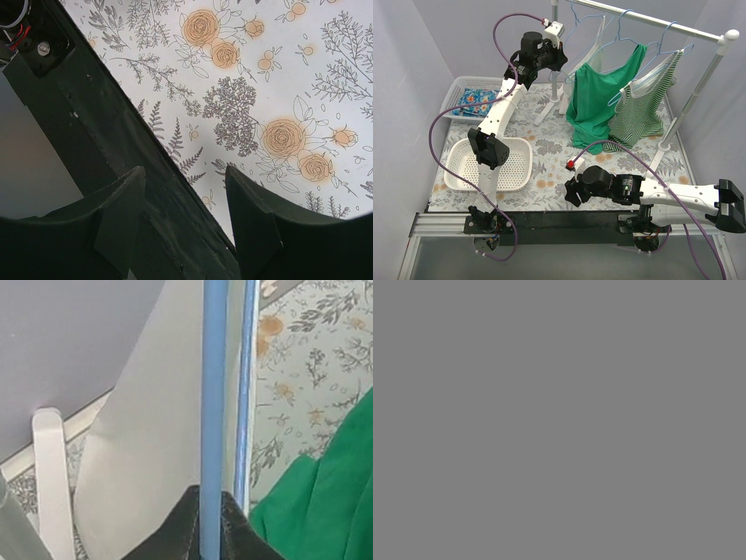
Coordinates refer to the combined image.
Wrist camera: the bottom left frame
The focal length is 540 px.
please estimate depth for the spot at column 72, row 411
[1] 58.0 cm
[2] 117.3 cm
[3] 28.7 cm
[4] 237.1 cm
1
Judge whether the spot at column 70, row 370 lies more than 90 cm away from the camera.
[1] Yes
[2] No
2
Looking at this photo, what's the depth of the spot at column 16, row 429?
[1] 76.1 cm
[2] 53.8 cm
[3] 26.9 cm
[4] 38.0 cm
2
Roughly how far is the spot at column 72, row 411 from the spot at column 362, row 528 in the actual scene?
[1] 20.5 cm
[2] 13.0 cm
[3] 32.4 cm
3
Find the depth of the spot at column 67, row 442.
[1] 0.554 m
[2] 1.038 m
1
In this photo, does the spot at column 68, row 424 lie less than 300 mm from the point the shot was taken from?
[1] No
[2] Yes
1
